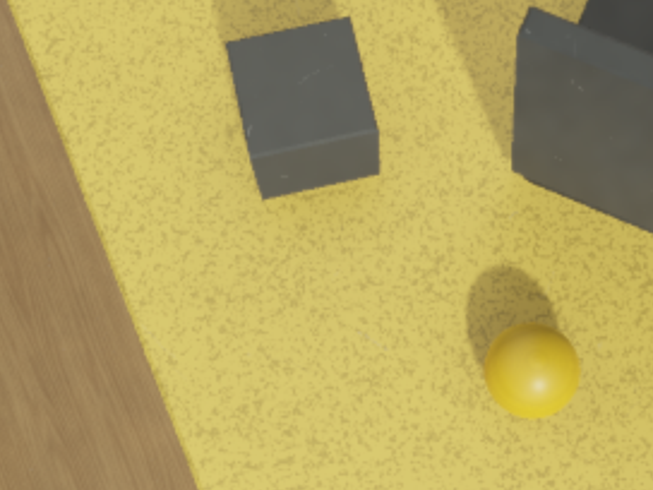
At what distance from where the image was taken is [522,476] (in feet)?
1.528

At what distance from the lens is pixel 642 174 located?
38.6cm

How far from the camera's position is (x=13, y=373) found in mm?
1242

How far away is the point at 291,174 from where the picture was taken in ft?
1.576

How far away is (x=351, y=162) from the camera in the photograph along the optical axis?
482mm
